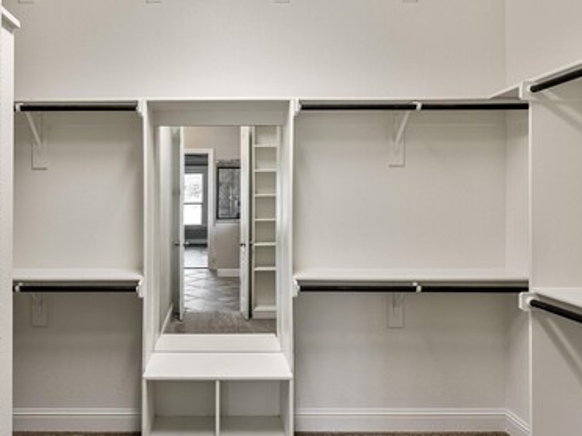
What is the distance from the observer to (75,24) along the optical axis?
258 centimetres

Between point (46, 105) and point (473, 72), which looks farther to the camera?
point (473, 72)

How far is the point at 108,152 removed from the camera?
2614 mm

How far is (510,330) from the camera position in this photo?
2904 millimetres

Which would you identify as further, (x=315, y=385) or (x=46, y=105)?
(x=315, y=385)

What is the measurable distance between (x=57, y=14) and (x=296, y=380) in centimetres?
236

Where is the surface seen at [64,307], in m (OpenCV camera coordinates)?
(-1.23, 0.49, 2.61)

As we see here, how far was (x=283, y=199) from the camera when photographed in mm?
2659

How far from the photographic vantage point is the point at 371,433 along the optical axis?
9.22ft

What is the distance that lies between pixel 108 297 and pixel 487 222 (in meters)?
2.10

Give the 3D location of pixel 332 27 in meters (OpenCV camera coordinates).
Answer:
(0.21, -1.02, 2.77)

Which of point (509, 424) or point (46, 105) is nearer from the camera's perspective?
point (46, 105)

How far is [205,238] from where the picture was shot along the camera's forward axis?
114 inches

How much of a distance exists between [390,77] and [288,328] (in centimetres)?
144

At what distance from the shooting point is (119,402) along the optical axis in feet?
8.75

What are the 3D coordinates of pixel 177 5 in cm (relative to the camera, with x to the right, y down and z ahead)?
(-61, -114, 265)

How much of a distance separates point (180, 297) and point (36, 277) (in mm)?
790

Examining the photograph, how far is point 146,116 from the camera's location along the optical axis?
234 cm

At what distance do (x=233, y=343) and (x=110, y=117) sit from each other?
1.38 meters

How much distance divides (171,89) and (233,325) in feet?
4.36

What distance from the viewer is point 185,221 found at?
287 cm
